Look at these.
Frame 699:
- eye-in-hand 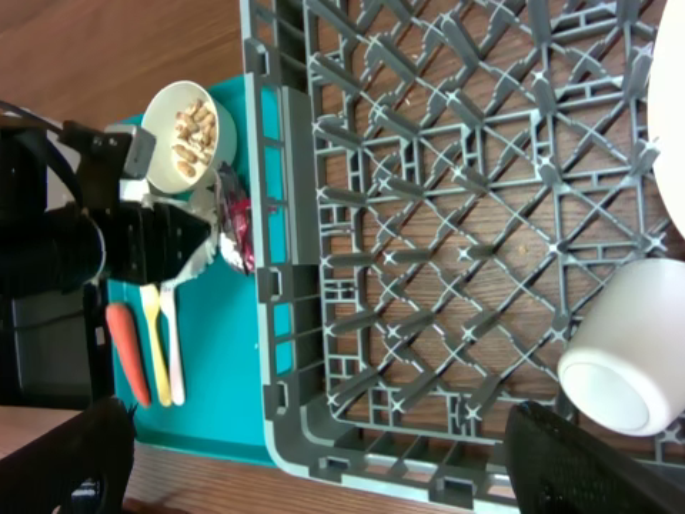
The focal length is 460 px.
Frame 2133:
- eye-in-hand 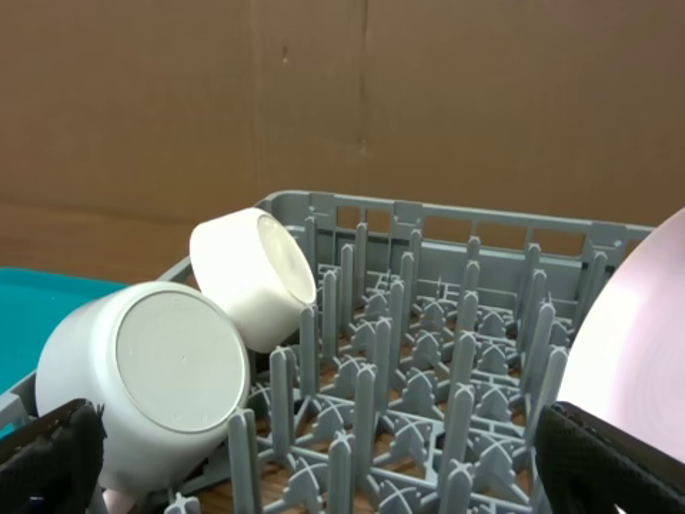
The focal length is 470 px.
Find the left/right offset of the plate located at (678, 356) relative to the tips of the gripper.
0.194 meters to the right

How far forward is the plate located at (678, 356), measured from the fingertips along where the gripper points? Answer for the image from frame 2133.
~0.132 meters

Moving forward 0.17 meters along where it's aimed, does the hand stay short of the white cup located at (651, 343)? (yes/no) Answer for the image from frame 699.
no

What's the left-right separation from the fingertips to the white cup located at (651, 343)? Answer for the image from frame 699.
0.169 meters to the right

